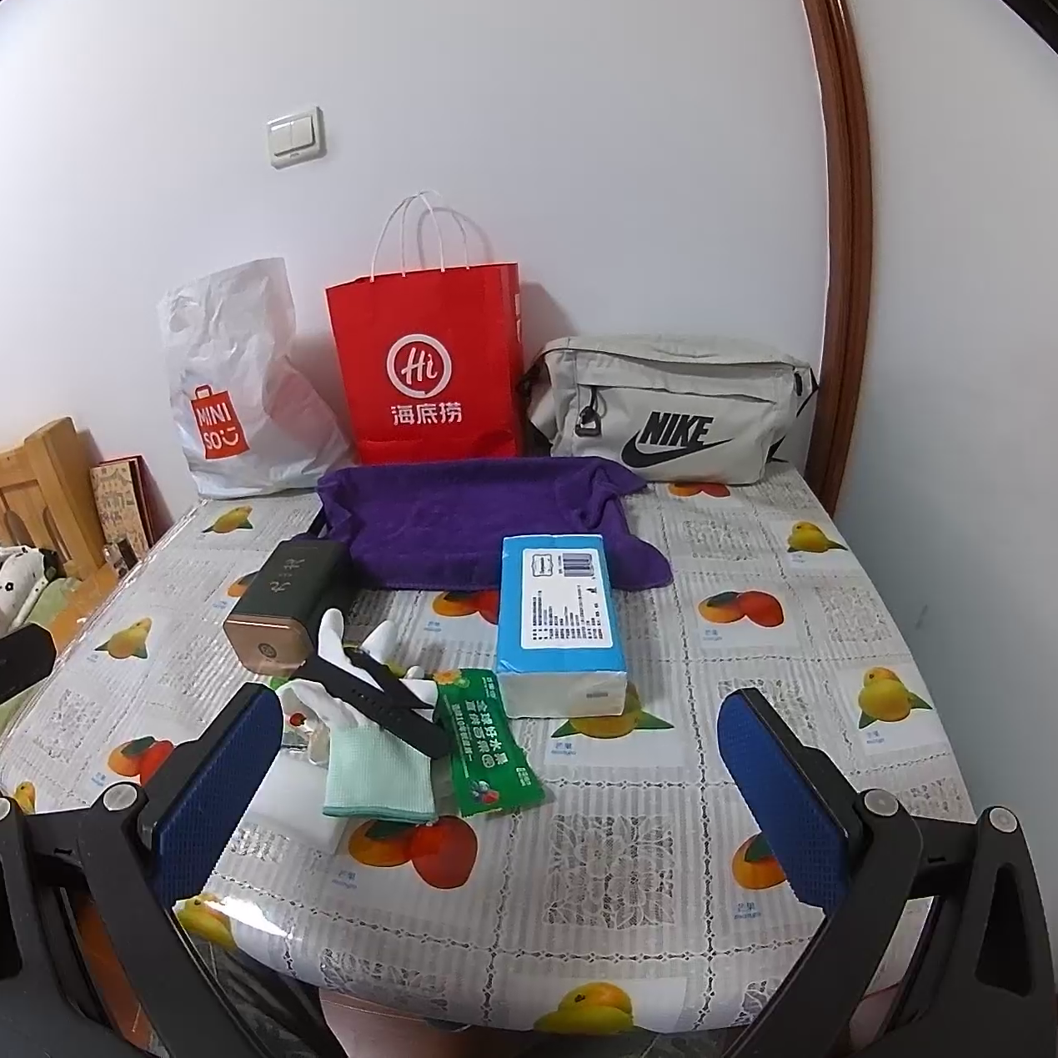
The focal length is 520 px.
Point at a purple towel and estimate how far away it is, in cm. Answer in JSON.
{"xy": [413, 525], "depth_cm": 58.8}
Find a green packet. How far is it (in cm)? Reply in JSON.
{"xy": [492, 777], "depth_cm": 31.3}
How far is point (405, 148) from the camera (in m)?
0.559
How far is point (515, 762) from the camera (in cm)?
32.6
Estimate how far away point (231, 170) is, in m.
0.568
